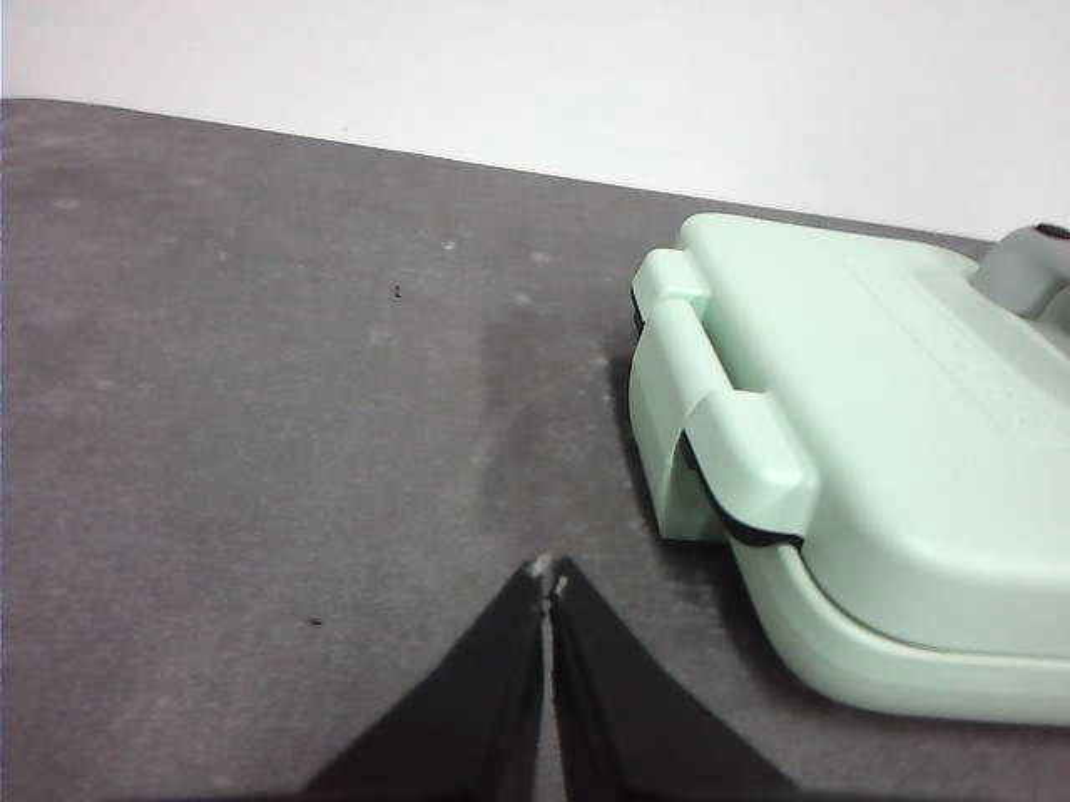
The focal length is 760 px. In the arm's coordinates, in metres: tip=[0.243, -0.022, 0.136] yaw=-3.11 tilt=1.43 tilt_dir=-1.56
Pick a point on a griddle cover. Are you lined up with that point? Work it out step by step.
Griddle cover: at (870, 453)
Where the gripper would land if lowered vertically: below the image
Offset right in the image ≈ 0.099 m
Offset up in the image ≈ 0.098 m
Image right, in the arm's axes = (cos(yaw), sin(yaw)) = (cos(-3.11), sin(-3.11)) = (-1.000, -0.032)
Image up, in the arm's axes = (-sin(yaw), cos(yaw)) = (0.032, -1.000)
Move = offset right * image right + offset up * image up = 0.099 * (-1.000, -0.032) + 0.098 * (0.032, -1.000) = (-0.096, -0.101) m
New position = tip + move = (0.243, -0.022) + (-0.096, -0.101) = (0.147, -0.123) m
Distance to move = sqrt((-0.096)^2 + (-0.101)^2) = 0.139 m
Lined up (within 0.02 m)? 0.139 >= 0.02, so no
